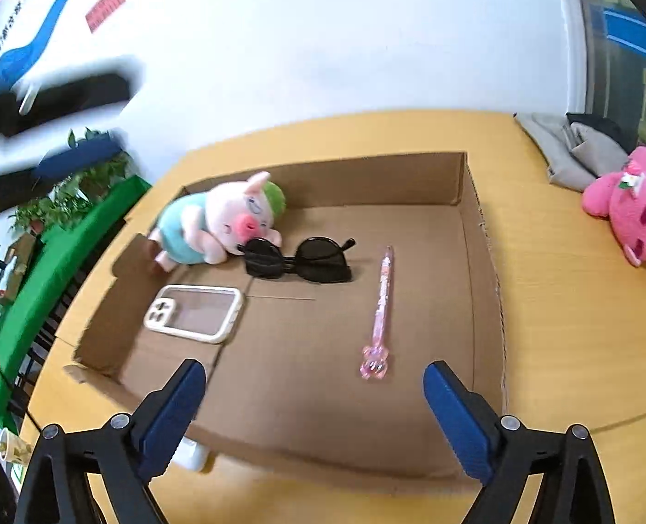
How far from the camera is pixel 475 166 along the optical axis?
413mm

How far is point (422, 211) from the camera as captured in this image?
1.172 feet

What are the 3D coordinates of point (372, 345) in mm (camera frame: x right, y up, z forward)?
(46, -78, 255)

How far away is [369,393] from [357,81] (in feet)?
2.261

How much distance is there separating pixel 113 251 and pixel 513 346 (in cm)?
75.0

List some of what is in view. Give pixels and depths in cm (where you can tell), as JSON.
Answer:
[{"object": "white wall", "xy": [318, 47], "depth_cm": 55.4}, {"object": "red label", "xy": [105, 8]}]

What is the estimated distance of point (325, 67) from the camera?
0.595 m

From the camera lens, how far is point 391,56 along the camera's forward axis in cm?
53.6

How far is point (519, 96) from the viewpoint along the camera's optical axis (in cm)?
49.6

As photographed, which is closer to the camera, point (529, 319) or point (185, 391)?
point (185, 391)

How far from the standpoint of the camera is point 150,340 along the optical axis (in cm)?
31.7

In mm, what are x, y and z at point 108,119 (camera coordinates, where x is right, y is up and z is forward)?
(-825, 578, 762)

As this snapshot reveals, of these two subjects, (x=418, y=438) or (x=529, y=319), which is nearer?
(x=418, y=438)

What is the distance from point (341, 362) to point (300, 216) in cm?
23.1

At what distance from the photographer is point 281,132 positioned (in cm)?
70.9

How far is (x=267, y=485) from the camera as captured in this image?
18.6 cm

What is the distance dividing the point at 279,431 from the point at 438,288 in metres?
0.211

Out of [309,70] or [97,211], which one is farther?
[97,211]
